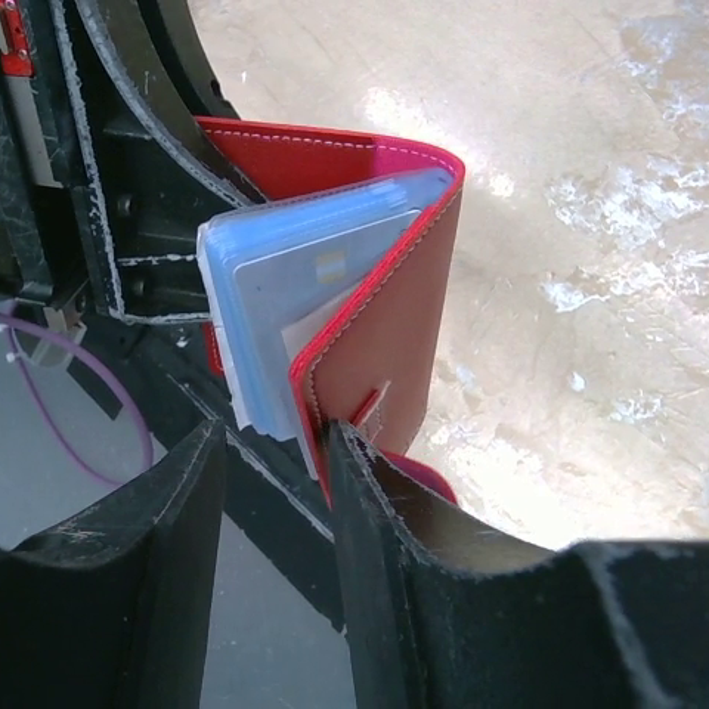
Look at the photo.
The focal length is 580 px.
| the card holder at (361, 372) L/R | right |
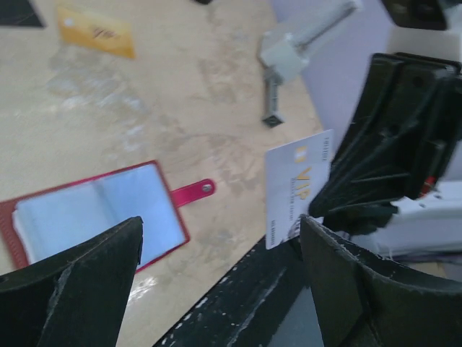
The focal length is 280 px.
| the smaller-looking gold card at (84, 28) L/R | left |
